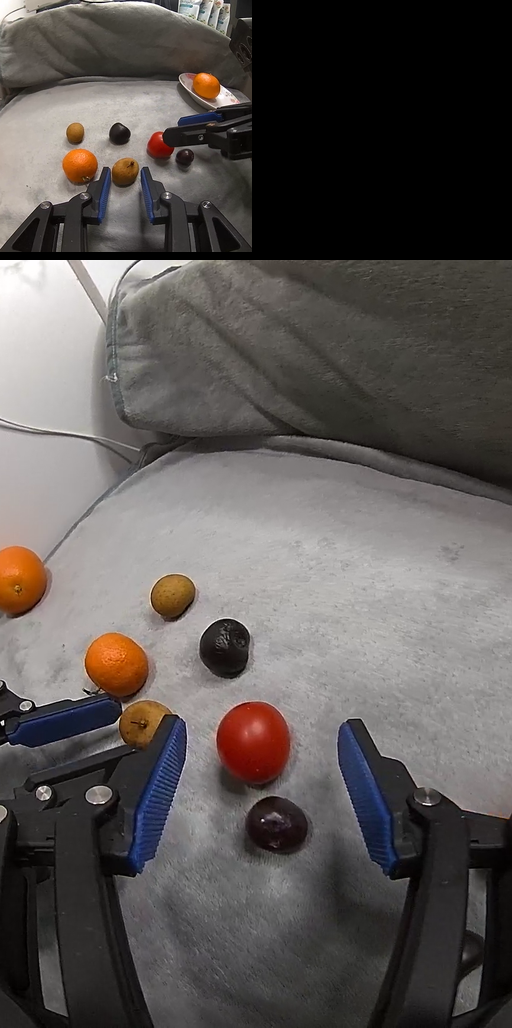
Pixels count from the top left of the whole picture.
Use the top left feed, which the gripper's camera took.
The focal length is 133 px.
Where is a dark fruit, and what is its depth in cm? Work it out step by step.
Position in the image: (119, 133)
Edges: (110, 128), (128, 141)
Apparent size = sqrt((128 - 110)^2 + (141 - 128)^2) = 22 px
Real size ≈ 2.8 cm
Distance from the camera = focal length * real size / apparent size = 133 * 2.8 / 22 = 16.9 cm
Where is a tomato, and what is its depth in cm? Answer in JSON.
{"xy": [157, 148], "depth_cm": 14.9}
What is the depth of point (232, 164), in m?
0.154
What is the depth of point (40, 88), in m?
0.252
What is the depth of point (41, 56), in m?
0.208
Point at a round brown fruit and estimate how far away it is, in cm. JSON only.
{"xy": [75, 132], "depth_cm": 16.0}
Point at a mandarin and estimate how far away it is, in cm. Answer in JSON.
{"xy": [80, 164], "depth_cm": 11.7}
